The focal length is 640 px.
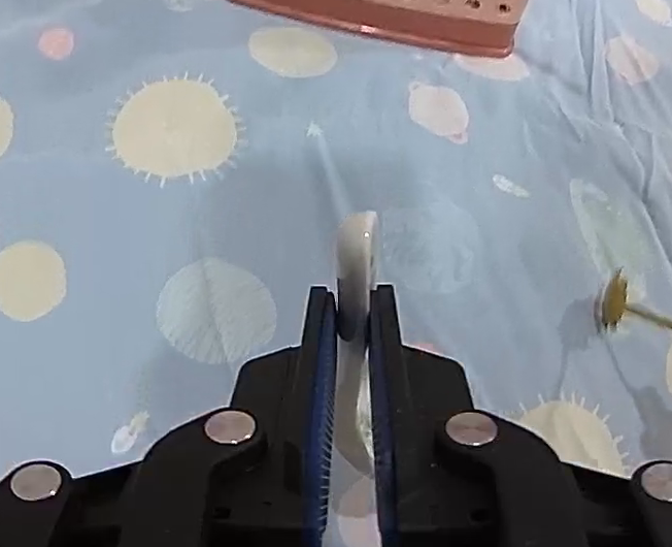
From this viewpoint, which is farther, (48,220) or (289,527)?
(48,220)

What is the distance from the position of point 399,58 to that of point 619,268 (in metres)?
0.169

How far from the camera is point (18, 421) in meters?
0.217

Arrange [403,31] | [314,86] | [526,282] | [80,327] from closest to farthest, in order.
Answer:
[80,327]
[526,282]
[314,86]
[403,31]

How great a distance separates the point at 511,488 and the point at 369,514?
17.4 cm

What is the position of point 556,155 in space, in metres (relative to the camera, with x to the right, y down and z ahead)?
(0.121, -0.062, 0.329)

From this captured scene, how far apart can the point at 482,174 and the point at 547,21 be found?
15.6 cm

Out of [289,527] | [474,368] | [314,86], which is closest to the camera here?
[289,527]

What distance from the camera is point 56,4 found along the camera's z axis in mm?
315

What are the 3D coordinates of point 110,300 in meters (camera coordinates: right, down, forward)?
(-0.091, 0.014, 0.249)

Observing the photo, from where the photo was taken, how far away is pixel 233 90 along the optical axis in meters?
0.312

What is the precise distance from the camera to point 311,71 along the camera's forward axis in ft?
1.076

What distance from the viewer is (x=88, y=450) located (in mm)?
218

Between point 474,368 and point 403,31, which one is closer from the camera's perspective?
point 474,368

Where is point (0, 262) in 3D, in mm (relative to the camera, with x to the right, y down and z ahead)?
(-142, 1, 244)

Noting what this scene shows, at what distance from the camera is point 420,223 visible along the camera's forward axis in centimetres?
29.4

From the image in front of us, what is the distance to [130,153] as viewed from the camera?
283 mm

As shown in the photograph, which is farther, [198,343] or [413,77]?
[413,77]

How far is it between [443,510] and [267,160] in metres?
0.247

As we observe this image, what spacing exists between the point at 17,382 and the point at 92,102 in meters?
0.145

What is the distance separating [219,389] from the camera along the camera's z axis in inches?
9.50

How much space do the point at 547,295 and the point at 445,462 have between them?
0.229m

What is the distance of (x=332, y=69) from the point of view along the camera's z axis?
1.083ft
